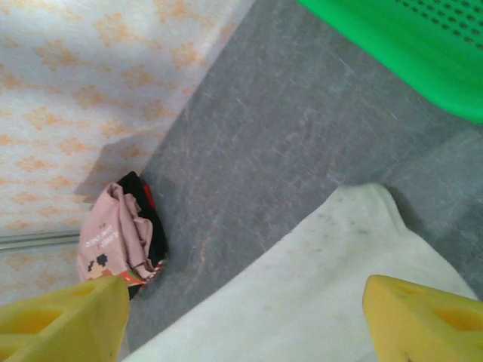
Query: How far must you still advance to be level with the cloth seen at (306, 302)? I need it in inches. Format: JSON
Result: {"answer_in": 5.5}
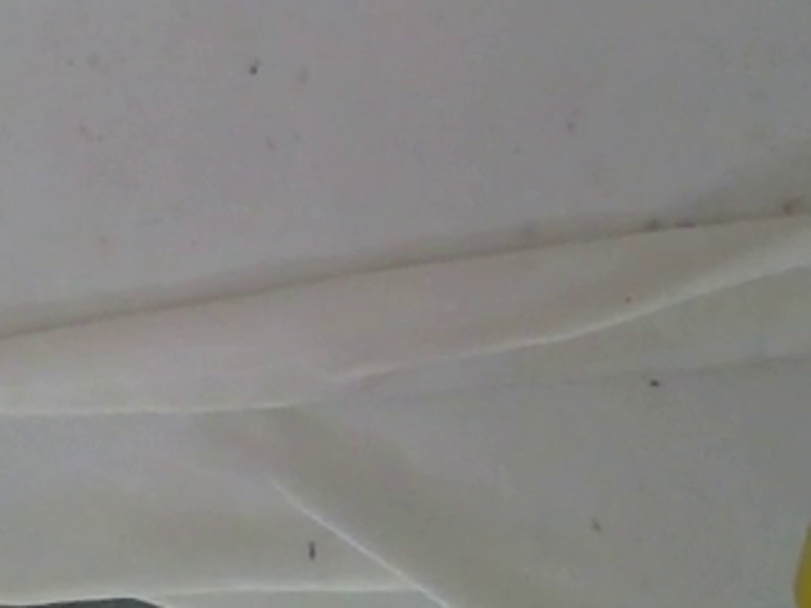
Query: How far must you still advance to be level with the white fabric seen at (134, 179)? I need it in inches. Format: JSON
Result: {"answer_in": 6.8}
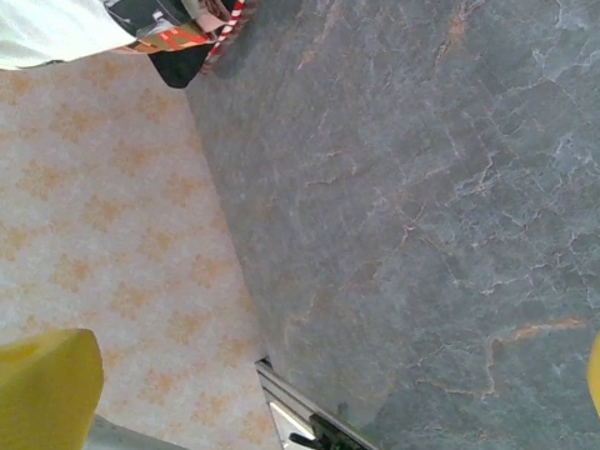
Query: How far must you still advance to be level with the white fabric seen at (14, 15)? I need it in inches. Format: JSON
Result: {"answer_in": 13.5}
